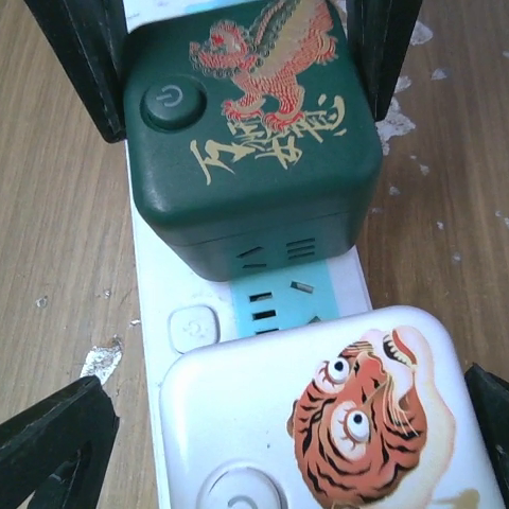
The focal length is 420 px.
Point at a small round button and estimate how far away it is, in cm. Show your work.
Location: (193, 327)
Endpoints: (170, 334), (217, 320)
Apparent size = √((217 − 170)² + (334 − 320)²) = 49 px
Real size ≈ 1.6 cm
Distance from the camera = focal length × real size / apparent size = 420 × 1.6 / 49 = 13.7 cm
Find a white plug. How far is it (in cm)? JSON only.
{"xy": [336, 425], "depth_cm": 7.1}
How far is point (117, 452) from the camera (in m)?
0.15
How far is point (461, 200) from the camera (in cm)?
18.0
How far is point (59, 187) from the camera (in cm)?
19.2
